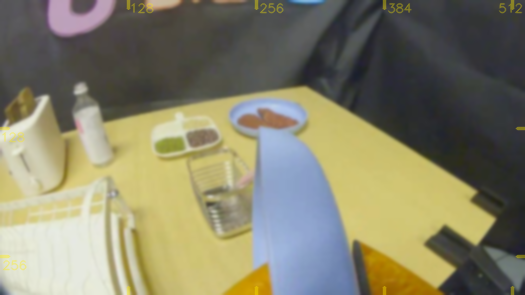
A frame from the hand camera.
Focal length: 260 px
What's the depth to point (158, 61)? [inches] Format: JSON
{"result_in": 31.8}
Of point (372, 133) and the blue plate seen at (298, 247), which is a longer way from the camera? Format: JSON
{"result": "point (372, 133)"}
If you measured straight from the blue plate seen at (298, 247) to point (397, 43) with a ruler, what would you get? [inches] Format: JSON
{"result_in": 44.6}
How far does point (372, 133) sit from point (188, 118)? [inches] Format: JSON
{"result_in": 20.3}
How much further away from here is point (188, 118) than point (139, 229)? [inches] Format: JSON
{"result_in": 14.0}
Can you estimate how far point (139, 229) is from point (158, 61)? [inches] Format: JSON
{"result_in": 26.2}
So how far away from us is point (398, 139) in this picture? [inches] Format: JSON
{"result_in": 41.1}
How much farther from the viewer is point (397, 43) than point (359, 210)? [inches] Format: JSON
{"result_in": 20.2}
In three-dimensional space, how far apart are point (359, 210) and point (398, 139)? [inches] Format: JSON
{"result_in": 31.4}
